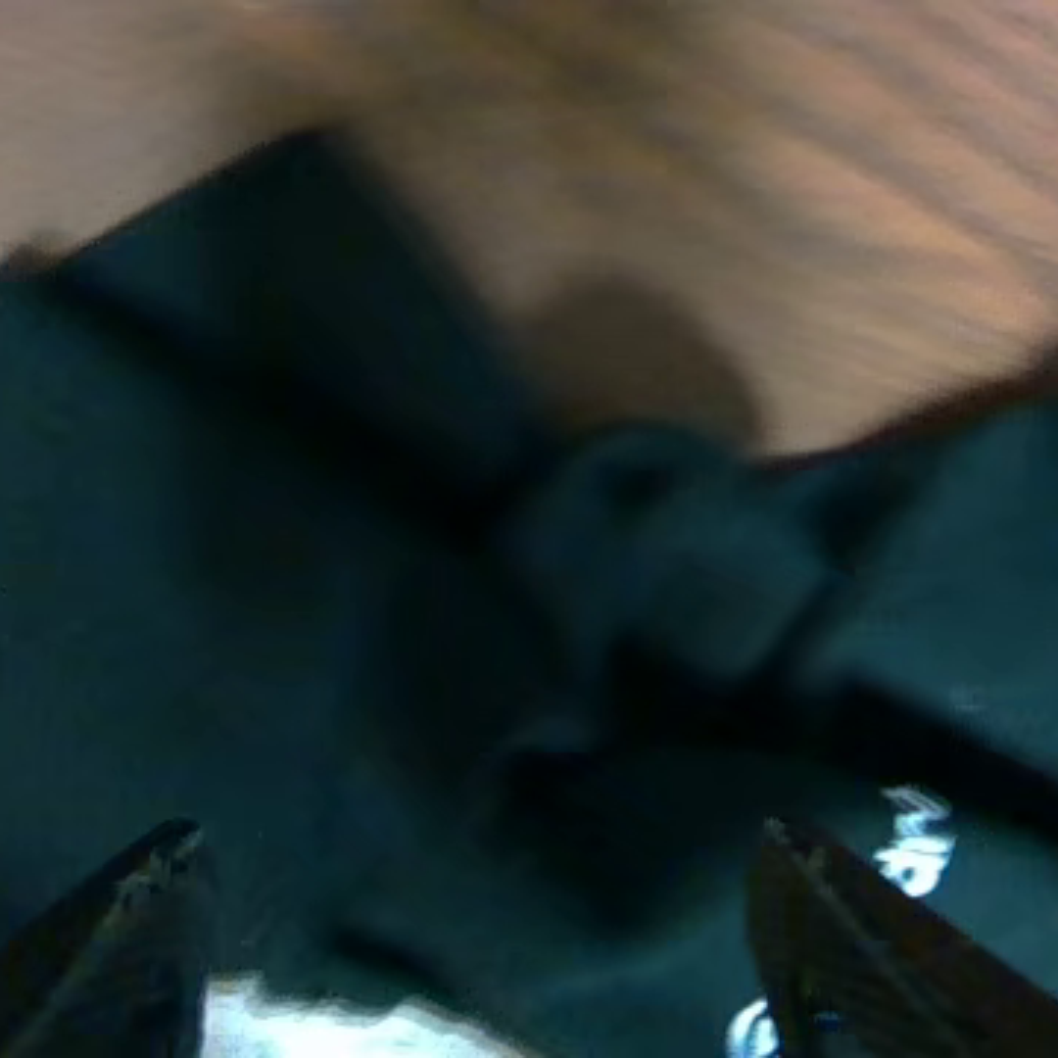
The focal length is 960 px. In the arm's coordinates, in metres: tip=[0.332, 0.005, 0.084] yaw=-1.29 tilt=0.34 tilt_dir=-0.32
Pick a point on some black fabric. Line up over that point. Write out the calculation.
Black fabric: at (398, 633)
Where the gripper would land: (401, 657)
Error right in the picture ≈ 0.000 m
Error up in the picture ≈ 0.004 m
Picture right, in the arm's axes = (cos(yaw), sin(yaw)) = (cos(-1.29), sin(-1.29)) = (0.277, -0.961)
Picture up, in the arm's axes = (-sin(yaw), cos(yaw)) = (0.961, 0.277)
Move = error right * picture right + error up * picture up = 0.000 * (0.277, -0.961) + 0.004 * (0.961, 0.277) = (0.004, 0.001) m
Target = tip + move = (0.332, 0.005) + (0.004, 0.001) = (0.336, 0.006) m
Distance to move = sqrt(0.004^2 + 0.001^2) = 0.004 m
Already lined up (within 0.02 m)? 0.004 < 0.02, so yes
